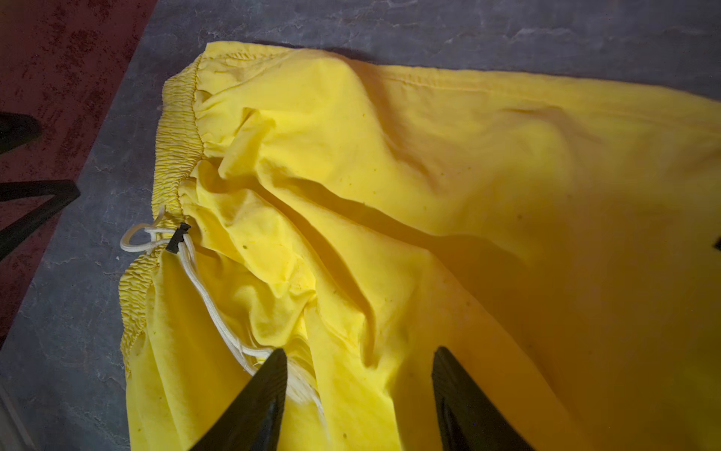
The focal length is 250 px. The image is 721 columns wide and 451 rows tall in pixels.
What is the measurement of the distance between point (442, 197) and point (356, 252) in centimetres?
7.1

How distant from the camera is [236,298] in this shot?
8.28 inches

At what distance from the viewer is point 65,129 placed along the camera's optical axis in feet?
1.28

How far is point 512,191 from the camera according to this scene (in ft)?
0.55

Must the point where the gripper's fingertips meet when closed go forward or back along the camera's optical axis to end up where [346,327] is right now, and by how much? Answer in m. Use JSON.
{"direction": "forward", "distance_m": 0.060}

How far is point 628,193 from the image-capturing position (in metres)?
0.15

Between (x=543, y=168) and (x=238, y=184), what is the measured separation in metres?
0.23

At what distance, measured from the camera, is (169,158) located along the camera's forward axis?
261 mm

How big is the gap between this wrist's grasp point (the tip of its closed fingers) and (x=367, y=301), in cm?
5.8

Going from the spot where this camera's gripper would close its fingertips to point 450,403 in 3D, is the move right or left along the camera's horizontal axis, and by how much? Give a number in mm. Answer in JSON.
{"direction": "right", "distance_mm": 30}

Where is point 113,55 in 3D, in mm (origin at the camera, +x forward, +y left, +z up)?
(408, 391, 248)

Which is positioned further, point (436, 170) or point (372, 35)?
point (372, 35)

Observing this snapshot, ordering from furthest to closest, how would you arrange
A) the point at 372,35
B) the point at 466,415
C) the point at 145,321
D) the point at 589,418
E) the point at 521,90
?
the point at 372,35 > the point at 145,321 > the point at 521,90 > the point at 589,418 > the point at 466,415

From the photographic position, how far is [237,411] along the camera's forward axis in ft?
0.22

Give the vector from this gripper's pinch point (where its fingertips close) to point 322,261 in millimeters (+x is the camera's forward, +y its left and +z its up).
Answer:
(80, 22, 24)

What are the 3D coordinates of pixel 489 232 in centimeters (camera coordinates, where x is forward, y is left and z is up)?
(16.8, -8.9, -0.8)

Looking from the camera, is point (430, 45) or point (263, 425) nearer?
point (263, 425)

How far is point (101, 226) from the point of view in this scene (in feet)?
1.10

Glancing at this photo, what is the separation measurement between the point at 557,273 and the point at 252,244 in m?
0.21

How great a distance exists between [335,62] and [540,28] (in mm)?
158

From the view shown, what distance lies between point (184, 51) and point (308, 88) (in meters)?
0.26

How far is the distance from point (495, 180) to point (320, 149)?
0.13m

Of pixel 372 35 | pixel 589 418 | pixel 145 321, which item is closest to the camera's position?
pixel 589 418

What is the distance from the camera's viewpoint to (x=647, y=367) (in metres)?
0.14

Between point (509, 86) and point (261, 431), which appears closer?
point (261, 431)

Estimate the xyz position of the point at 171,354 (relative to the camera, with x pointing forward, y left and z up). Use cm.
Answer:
(17.5, 12.7, -8.7)

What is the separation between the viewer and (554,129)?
0.547ft
